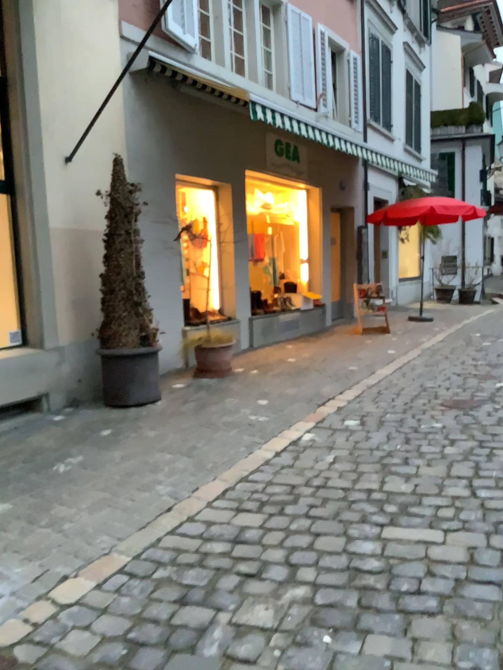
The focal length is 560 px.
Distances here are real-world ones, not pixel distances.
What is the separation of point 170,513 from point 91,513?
0.42 metres

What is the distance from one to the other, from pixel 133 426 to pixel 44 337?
1.19 m

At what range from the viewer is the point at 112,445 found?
13.1ft

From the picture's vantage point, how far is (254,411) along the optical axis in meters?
4.73

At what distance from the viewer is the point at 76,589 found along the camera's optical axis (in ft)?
7.79

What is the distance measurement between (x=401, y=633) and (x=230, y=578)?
29.7 inches

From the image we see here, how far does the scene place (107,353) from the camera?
4.91 m

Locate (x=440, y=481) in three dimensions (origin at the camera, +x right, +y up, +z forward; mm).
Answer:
(1054, -856, 3119)

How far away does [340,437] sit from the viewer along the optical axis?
4051mm

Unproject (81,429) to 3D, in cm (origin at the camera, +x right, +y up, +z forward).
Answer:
(-131, -79, 435)

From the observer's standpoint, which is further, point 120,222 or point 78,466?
point 120,222

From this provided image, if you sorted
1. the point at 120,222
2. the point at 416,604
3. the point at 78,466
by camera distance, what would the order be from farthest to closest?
the point at 120,222 > the point at 78,466 > the point at 416,604

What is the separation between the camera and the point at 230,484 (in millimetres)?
3354

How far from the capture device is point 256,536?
2719 millimetres

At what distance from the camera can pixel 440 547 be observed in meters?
2.43

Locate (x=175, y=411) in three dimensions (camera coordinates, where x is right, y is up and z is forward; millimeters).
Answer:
(-633, -705, 4746)

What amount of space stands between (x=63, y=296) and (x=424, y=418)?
3222mm

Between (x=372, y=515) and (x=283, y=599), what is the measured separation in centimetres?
79

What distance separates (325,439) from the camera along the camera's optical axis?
4023 mm

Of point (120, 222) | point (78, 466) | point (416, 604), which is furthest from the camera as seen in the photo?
point (120, 222)

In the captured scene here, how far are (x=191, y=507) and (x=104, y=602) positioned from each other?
84cm

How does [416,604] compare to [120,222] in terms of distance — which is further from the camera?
[120,222]
